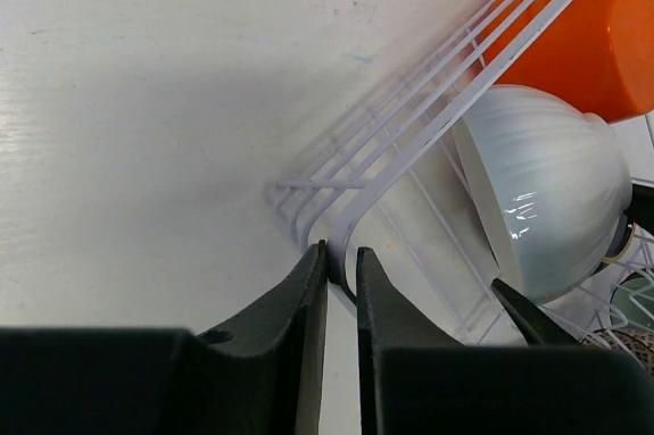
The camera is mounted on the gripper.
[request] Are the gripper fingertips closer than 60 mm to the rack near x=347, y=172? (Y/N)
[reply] N
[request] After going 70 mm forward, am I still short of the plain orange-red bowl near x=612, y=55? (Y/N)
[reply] Y
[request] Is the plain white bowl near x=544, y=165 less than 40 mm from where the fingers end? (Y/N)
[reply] N
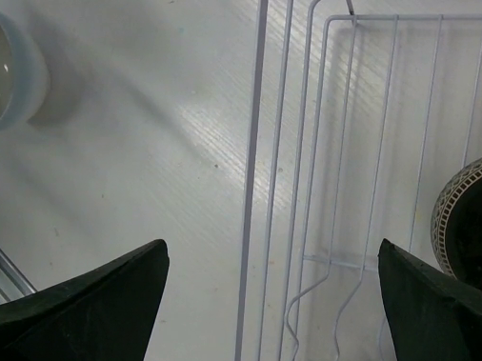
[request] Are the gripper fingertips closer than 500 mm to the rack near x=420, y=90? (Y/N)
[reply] Y
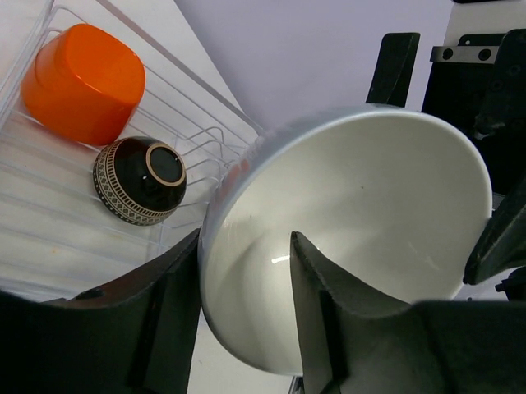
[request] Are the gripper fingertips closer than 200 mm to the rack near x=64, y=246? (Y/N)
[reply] N
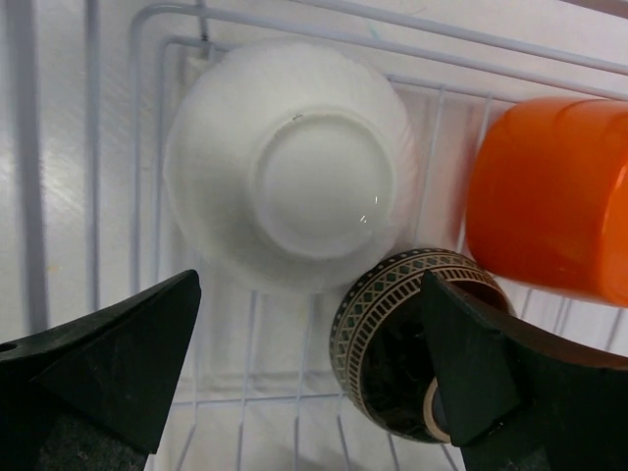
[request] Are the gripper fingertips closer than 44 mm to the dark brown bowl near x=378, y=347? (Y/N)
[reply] N
